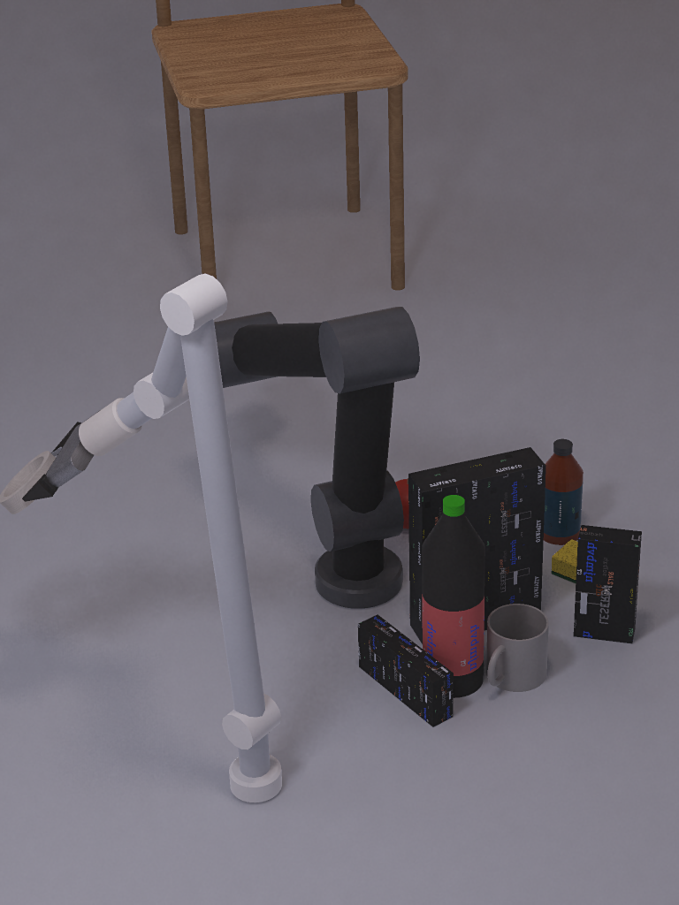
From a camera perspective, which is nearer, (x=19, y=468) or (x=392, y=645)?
(x=392, y=645)

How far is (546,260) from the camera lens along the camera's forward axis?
12.709 ft

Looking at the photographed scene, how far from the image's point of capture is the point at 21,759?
262.0cm

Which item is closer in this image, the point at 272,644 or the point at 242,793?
the point at 242,793

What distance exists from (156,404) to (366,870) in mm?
655

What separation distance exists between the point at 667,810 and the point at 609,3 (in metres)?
3.205

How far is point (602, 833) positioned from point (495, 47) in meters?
2.913

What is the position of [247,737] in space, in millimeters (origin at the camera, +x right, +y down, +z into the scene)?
(-120, 373, 2468)

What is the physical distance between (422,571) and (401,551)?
377 mm

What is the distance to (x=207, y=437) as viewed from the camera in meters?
2.262

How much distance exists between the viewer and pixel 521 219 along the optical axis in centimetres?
404.0

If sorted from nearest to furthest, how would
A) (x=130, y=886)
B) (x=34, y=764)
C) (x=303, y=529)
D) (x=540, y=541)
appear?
(x=130, y=886) → (x=34, y=764) → (x=540, y=541) → (x=303, y=529)

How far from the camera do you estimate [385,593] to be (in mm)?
2888

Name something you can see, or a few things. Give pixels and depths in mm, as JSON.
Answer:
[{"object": "box", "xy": [606, 583], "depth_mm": 2751}]

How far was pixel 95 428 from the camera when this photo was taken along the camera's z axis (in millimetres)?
2456

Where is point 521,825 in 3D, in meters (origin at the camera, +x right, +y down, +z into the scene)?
(0.239, 0.491, 2.482)

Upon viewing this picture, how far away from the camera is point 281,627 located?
9.376 ft

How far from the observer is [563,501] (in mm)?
2973
